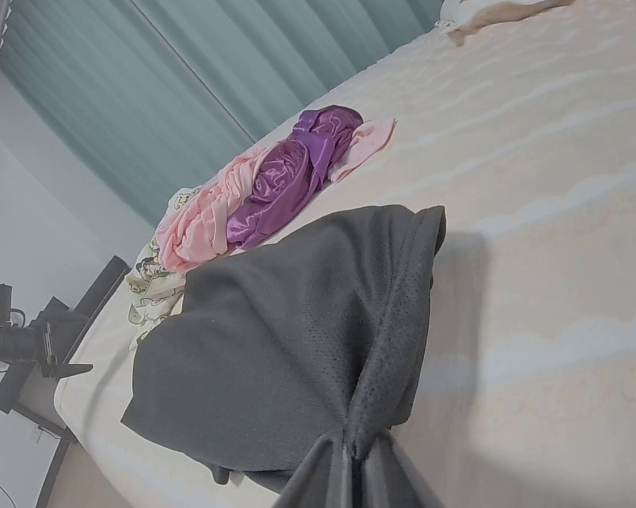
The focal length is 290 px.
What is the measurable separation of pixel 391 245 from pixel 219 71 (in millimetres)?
1919

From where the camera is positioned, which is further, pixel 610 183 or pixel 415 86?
pixel 415 86

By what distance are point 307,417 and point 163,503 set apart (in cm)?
15.1

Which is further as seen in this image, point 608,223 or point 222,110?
point 222,110

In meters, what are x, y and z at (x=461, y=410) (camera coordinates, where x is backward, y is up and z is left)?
(-0.087, -0.055, -0.050)

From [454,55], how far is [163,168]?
2345 mm

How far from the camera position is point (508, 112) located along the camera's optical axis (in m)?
0.205

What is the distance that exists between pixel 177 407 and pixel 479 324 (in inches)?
7.43

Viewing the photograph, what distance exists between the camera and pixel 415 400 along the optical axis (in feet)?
0.336

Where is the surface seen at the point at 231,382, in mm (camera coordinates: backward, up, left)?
(-151, -70, 49)

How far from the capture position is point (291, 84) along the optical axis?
1557 mm

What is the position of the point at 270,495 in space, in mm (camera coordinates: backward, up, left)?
(-108, -108, 24)

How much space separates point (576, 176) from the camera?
12.0 cm

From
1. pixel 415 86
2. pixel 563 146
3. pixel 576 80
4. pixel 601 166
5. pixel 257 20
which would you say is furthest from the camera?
pixel 257 20

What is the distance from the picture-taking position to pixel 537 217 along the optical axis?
0.121m

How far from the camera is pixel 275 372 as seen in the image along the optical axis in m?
0.134

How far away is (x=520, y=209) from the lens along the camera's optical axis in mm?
132

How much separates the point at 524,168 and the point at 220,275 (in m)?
0.228

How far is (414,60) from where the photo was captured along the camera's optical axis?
0.591 metres

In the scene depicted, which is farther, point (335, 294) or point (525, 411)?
point (335, 294)

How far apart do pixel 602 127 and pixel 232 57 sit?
1.855 m

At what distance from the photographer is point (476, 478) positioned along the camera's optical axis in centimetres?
6.7

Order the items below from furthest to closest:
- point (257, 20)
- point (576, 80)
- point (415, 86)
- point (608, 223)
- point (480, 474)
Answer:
point (257, 20), point (415, 86), point (576, 80), point (608, 223), point (480, 474)
